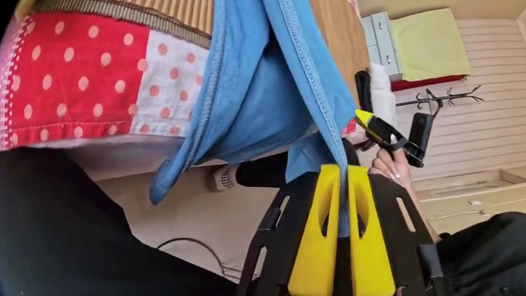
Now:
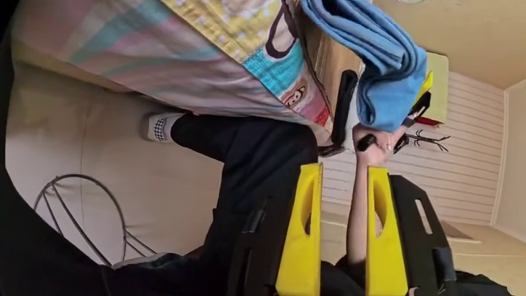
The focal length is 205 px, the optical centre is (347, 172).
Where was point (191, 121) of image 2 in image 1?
[249, 166]
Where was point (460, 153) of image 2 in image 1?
[497, 98]
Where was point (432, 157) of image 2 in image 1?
[471, 110]
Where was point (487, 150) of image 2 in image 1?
[522, 85]
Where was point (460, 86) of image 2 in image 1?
[473, 30]
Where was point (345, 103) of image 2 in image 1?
[367, 101]
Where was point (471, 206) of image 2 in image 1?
[524, 147]
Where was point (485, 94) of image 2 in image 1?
[500, 30]
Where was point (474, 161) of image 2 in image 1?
[513, 100]
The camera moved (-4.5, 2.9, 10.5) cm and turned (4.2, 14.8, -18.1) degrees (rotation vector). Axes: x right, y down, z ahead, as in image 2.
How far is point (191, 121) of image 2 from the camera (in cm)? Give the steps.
In image 1: (249, 166)
Lens distortion: too large to triangulate
Depth by eye: about 58.2 cm
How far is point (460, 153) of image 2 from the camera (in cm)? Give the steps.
In image 1: (497, 98)
Lens distortion: too large to triangulate
Depth by eye: about 326.0 cm
